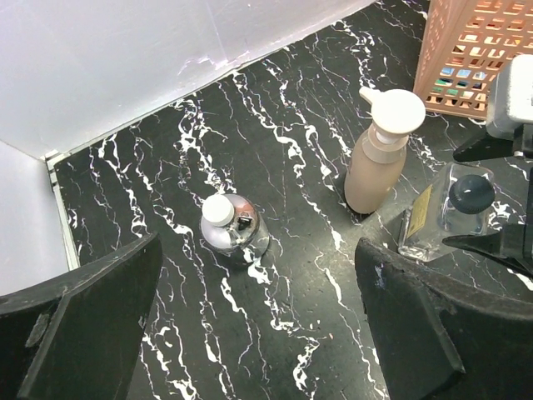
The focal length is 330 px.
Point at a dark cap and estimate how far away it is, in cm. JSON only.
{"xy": [472, 195], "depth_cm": 29.3}
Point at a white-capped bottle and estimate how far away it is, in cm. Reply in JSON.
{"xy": [231, 225], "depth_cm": 36.4}
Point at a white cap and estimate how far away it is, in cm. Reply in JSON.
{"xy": [217, 208], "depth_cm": 34.1}
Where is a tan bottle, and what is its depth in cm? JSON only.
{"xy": [398, 110], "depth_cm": 30.2}
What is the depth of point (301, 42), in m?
0.601
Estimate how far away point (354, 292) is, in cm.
45.2
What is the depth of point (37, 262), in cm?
49.2
